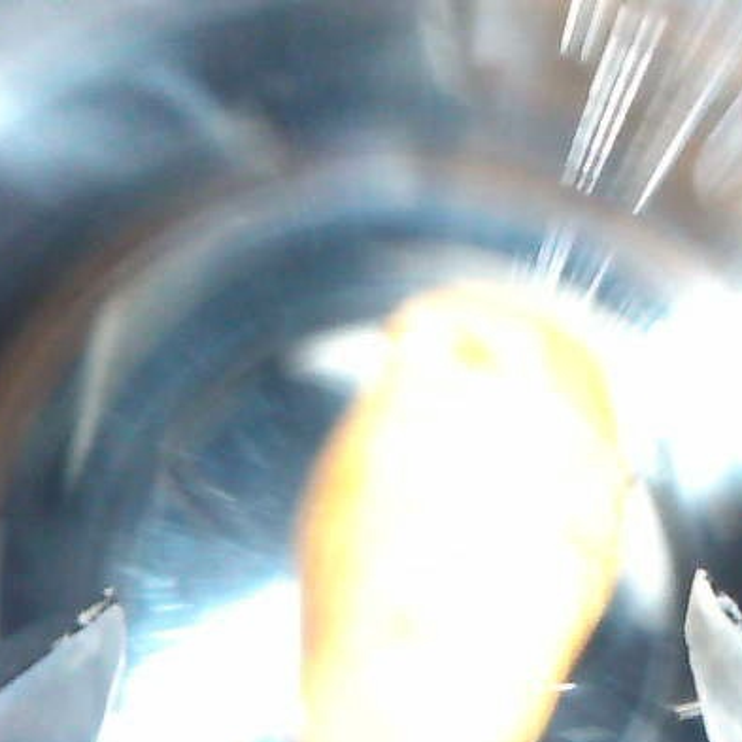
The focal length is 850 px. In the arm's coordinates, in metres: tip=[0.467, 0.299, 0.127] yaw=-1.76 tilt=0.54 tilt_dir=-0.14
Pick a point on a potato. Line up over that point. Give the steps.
Potato: at (454, 548)
Spot straight below the gripper: (420, 614)
Gap right in the picture ≈ 0.006 m
Gap up in the picture ≈ 0.011 m
Picture right, in the arm's axes = (cos(yaw), sin(yaw)) = (cos(-1.76), sin(-1.76)) = (-0.188, -0.982)
Picture up, in the arm's axes = (-sin(yaw), cos(yaw)) = (0.982, -0.188)
Move = gap right × picture right + gap up × picture up = 0.006 × (-0.188, -0.982) + 0.011 × (0.982, -0.188) = (0.010, -0.008) m
Goal = tip + move = (0.467, 0.299) + (0.010, -0.008) = (0.477, 0.291) m
Distance to move = √(0.010² + (-0.008)²) = 0.013 m
Lined up before the move (within 0.02 m)? 0.013 < 0.02, so yes
